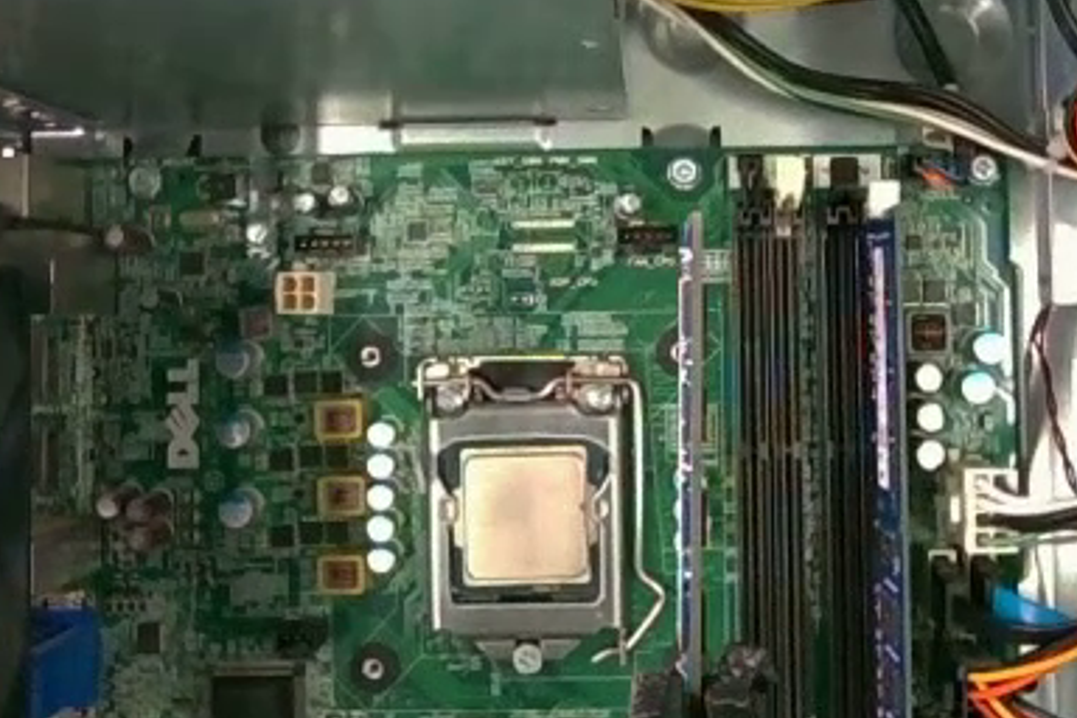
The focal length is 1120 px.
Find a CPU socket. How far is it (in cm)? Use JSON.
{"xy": [534, 438], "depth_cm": 26.4}
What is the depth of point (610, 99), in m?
0.258
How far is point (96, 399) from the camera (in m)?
0.270
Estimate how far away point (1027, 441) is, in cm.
27.5
